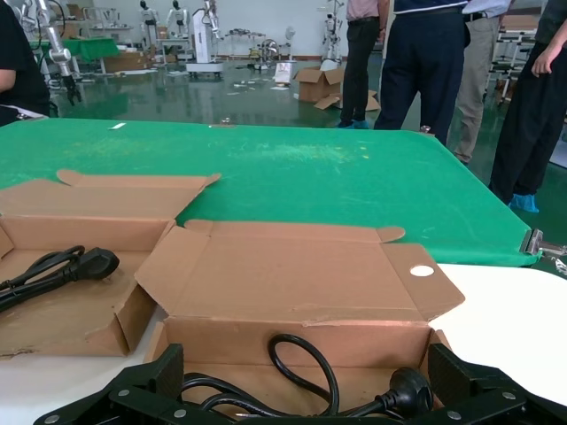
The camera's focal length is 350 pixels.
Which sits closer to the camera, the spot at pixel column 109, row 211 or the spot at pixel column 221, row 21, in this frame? the spot at pixel column 109, row 211
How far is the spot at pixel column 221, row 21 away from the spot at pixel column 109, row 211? 661.6 cm
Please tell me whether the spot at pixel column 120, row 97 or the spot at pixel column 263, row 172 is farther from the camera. the spot at pixel column 120, row 97
